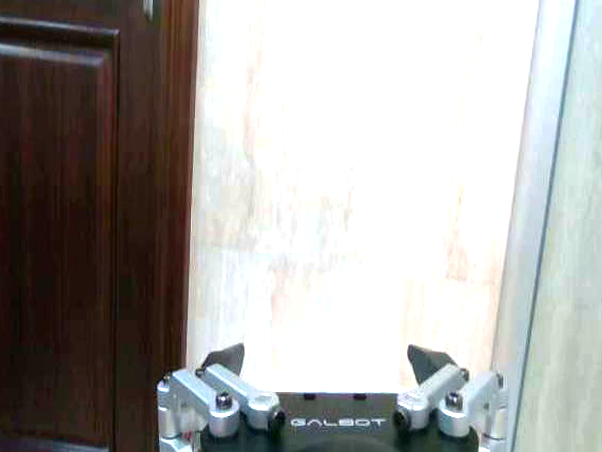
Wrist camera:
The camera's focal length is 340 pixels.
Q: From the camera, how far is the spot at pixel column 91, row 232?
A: 0.684 m
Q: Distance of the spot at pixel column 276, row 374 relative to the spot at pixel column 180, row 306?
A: 0.178 m
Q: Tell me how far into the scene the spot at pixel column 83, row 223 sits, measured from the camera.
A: 0.684 m
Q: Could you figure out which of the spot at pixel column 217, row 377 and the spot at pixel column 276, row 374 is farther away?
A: the spot at pixel column 276, row 374
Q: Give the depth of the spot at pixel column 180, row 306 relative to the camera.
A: 0.556 m
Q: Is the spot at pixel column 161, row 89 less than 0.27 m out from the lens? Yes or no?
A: no
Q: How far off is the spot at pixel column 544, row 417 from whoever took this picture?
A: 0.530 m
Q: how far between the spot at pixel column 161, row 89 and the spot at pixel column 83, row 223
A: 0.305 m
